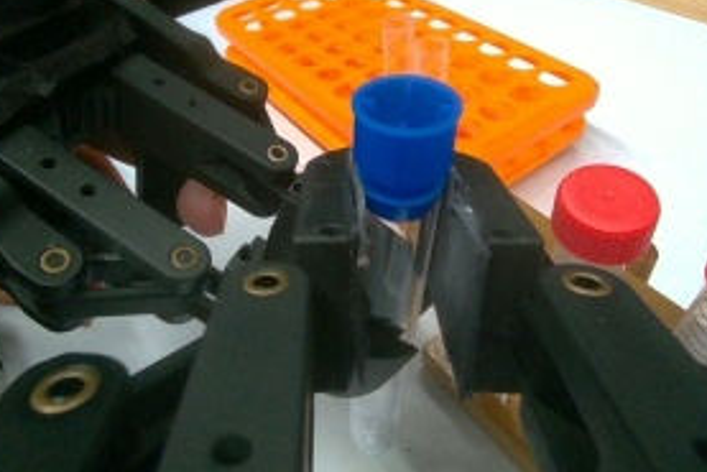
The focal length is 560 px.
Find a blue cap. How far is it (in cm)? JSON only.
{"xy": [409, 108], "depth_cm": 7.3}
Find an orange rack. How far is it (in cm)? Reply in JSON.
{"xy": [299, 31], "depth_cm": 37.3}
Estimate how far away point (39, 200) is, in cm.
10.7
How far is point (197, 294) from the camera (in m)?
0.108
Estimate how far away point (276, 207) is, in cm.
14.0
